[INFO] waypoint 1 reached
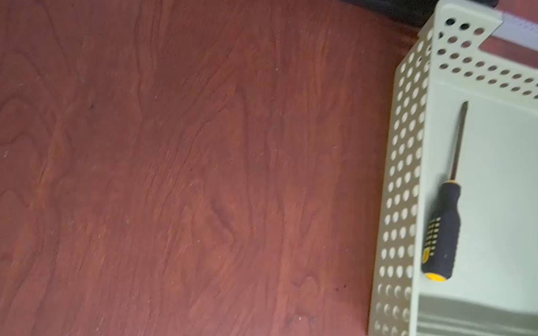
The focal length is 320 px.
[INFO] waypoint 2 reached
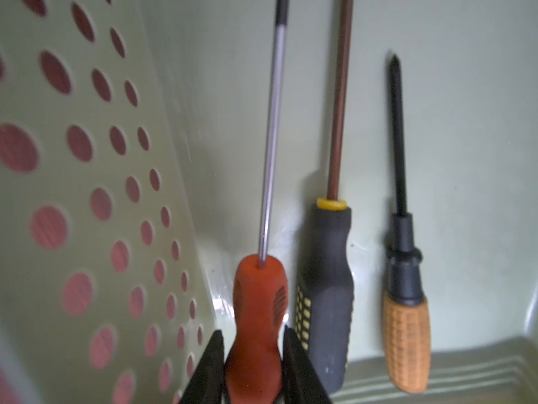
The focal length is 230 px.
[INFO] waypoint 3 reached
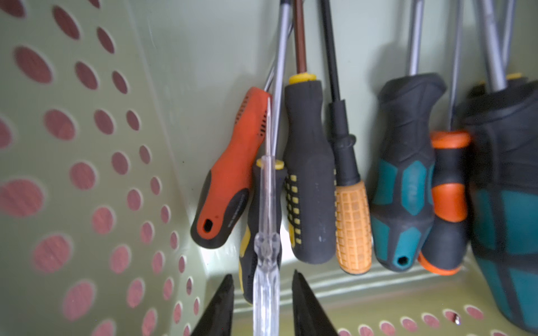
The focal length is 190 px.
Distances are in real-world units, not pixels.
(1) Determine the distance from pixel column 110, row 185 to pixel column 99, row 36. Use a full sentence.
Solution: The direct distance between pixel column 110, row 185 and pixel column 99, row 36 works out to 5.8 centimeters.
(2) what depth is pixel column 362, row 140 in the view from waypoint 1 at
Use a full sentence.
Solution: The camera sees pixel column 362, row 140 in the view from waypoint 1 at a depth of 32.6 centimeters.
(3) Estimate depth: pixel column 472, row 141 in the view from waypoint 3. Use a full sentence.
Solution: The camera sees pixel column 472, row 141 in the view from waypoint 3 at a depth of 9.3 centimeters.
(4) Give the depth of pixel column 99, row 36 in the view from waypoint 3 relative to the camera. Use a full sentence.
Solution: From the lens, pixel column 99, row 36 in the view from waypoint 3 is about 7.8 centimeters away.
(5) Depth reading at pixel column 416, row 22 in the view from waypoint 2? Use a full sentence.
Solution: Pixel column 416, row 22 in the view from waypoint 2 appears at a camera distance of 10.1 centimeters.
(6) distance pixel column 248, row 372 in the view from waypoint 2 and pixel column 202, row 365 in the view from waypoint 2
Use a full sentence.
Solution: From pixel column 248, row 372 in the view from waypoint 2 to pixel column 202, row 365 in the view from waypoint 2 it is 1.6 centimeters.
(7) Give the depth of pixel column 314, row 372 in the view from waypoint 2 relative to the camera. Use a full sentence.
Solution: The photo places pixel column 314, row 372 in the view from waypoint 2 at a depth of 6.8 centimeters.
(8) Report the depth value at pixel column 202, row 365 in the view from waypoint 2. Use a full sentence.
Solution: The camera is separated from pixel column 202, row 365 in the view from waypoint 2 by 6.8 centimeters.
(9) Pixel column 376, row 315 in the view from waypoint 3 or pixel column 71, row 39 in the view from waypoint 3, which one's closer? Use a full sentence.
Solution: Comparing pixel column 71, row 39 in the view from waypoint 3 with pixel column 376, row 315 in the view from waypoint 3, the nearer to the camera is pixel column 71, row 39 in the view from waypoint 3.
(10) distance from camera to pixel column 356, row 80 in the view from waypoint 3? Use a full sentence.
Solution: The z-distance from the camera to pixel column 356, row 80 in the view from waypoint 3 is 10.5 centimeters.
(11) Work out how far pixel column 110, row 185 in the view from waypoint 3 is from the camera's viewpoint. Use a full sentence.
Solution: The camera is separated from pixel column 110, row 185 in the view from waypoint 3 by 7.4 centimeters.
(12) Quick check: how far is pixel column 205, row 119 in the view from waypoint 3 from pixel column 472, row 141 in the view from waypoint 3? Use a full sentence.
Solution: The distance separating pixel column 205, row 119 in the view from waypoint 3 and pixel column 472, row 141 in the view from waypoint 3 is roughly 13.9 centimeters.
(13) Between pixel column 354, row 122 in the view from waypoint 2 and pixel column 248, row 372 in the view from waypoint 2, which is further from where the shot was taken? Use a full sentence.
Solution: Between pixel column 248, row 372 in the view from waypoint 2 and pixel column 354, row 122 in the view from waypoint 2, the one lying at greater depth is pixel column 354, row 122 in the view from waypoint 2.
